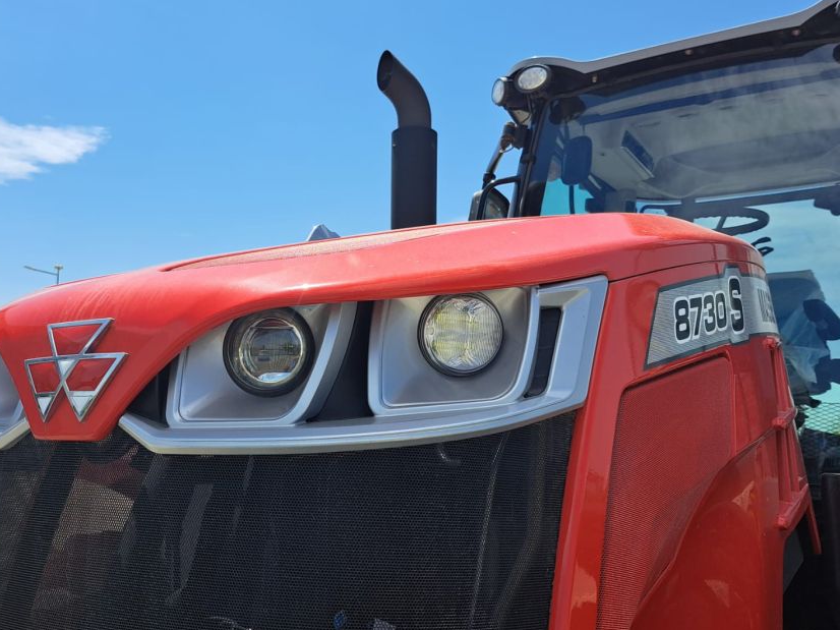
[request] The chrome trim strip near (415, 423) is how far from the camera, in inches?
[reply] 58.2 in
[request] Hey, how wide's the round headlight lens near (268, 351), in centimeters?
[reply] 10.1 cm
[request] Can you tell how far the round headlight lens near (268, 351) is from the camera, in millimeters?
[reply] 1588 mm
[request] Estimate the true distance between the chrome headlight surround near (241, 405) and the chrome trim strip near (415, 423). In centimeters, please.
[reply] 22.2 cm
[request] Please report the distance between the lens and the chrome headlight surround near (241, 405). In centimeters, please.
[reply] 157.2 cm
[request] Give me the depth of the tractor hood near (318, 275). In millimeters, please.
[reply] 1597 mm
